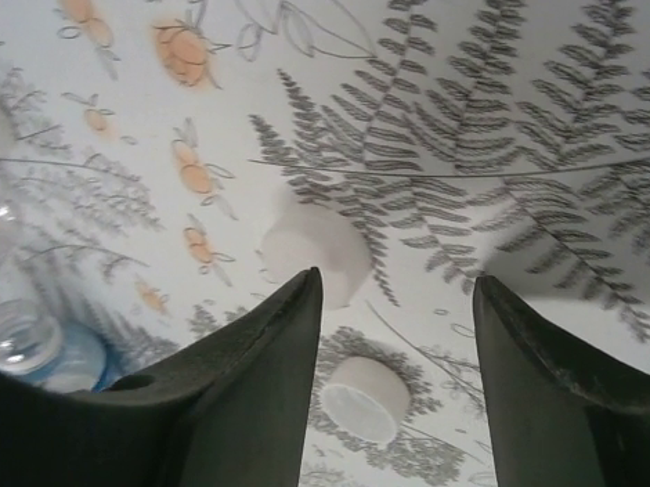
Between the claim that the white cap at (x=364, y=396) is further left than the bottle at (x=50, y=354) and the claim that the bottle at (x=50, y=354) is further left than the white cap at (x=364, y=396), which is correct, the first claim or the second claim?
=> the second claim
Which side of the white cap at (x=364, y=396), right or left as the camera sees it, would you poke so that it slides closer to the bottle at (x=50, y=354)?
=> right
